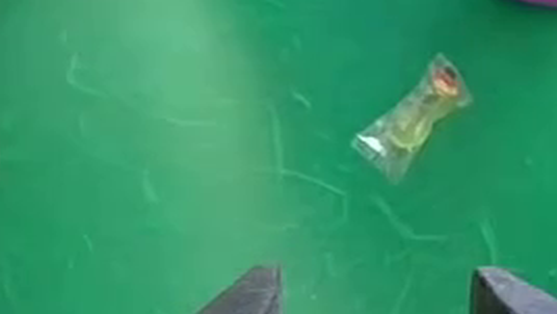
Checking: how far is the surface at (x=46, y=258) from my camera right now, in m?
0.409
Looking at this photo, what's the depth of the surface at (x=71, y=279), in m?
0.401
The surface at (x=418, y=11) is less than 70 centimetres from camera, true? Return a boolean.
True
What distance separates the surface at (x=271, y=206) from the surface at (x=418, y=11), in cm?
16.1
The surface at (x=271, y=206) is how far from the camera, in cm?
39.9
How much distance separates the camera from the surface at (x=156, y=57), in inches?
17.9
